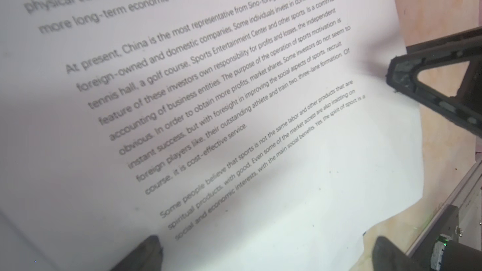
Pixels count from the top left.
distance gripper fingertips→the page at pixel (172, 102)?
7.1 centimeters
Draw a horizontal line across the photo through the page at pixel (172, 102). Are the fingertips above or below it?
below
